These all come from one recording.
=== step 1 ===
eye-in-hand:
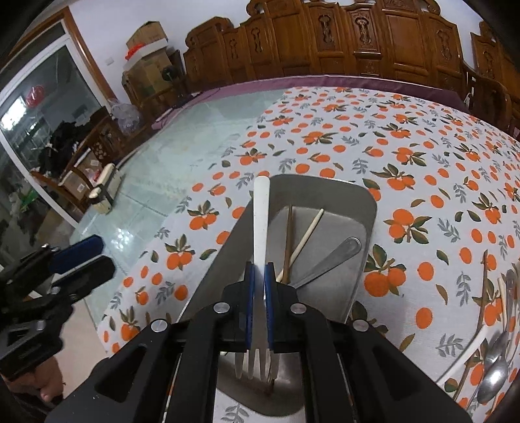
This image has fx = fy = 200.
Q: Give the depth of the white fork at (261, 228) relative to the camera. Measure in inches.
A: 4.6 inches
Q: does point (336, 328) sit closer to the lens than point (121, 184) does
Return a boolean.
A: True
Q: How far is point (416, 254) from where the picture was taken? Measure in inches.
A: 6.4 inches
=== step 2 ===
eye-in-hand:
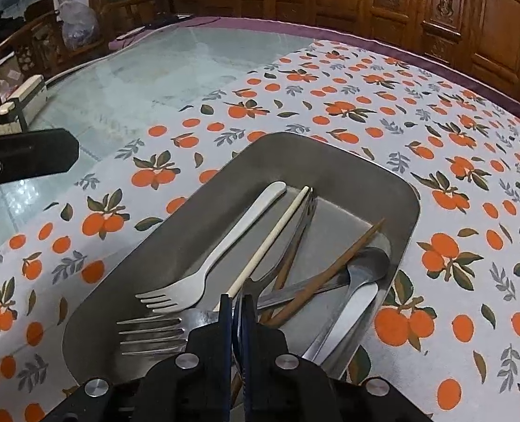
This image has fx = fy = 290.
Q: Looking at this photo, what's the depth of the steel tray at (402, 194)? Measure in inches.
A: 6.8 inches
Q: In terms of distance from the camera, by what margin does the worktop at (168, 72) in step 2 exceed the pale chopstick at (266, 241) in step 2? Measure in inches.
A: 10.9 inches
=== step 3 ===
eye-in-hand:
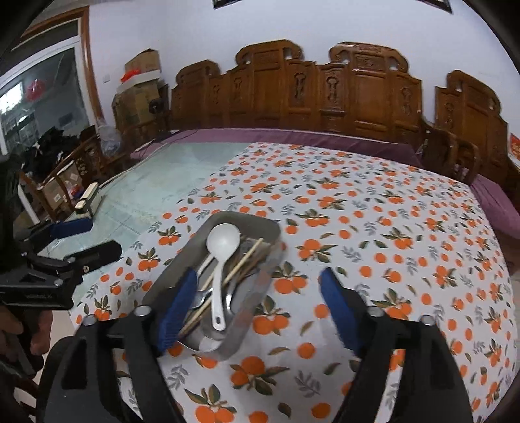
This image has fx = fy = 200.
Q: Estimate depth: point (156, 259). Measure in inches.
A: 13.0 inches
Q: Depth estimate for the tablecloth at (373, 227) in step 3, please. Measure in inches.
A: 13.0 inches
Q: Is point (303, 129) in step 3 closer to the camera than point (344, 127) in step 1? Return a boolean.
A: False
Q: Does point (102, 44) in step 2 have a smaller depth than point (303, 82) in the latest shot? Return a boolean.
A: False
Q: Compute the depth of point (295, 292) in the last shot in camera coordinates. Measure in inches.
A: 10.2 inches
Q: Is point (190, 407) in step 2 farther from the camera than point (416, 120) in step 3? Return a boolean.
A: False
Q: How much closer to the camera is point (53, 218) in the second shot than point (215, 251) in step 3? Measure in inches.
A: 2.6 inches
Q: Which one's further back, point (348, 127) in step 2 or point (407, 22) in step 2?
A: Point (407, 22) in step 2
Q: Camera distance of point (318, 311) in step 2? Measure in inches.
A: 6.7 inches
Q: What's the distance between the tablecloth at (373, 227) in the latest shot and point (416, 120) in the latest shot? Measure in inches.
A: 42.2 inches
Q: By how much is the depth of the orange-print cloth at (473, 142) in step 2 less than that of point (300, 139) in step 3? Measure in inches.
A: 29.2 inches
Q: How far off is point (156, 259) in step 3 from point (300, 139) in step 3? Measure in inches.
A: 38.4 inches
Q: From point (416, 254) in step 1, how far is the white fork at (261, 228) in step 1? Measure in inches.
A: 6.9 inches
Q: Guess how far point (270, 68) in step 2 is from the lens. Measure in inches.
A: 17.1 inches
